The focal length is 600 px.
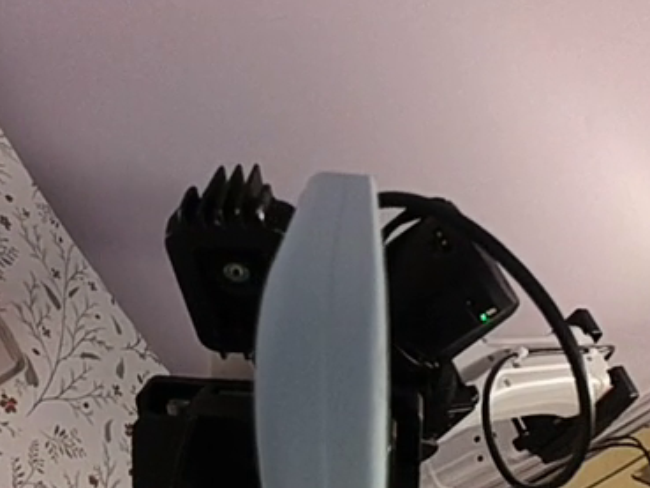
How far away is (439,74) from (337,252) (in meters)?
0.651

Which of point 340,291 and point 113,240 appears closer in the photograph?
point 340,291

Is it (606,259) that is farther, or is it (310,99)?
(606,259)

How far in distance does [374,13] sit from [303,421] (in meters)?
0.660

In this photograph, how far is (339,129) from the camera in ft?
2.261

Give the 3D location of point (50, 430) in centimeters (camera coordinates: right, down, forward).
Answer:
(-23.6, 15.9, 46.2)

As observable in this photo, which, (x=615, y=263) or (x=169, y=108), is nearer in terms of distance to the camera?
(x=169, y=108)

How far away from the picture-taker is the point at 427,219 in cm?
25.4

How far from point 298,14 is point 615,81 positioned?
1.299 feet

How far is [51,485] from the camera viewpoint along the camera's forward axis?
426 millimetres

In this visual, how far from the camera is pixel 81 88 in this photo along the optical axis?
2.201ft

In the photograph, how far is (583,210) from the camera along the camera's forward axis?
717 millimetres

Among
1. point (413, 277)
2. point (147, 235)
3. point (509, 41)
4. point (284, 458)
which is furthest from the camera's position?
point (147, 235)

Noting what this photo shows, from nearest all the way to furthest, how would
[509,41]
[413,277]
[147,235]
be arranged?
[413,277]
[509,41]
[147,235]

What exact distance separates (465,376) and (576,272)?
0.460m

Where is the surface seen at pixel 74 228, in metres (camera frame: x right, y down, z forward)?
(-0.317, -0.021, 0.717)

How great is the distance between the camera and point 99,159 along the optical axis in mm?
695

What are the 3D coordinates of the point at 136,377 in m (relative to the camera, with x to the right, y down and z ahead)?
(-0.211, 0.149, 0.639)

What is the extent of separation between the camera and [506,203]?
0.715m

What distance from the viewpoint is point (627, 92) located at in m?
0.673

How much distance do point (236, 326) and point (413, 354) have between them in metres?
0.100

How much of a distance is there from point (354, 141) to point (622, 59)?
35.5cm

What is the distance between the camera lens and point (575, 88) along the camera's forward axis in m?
0.674
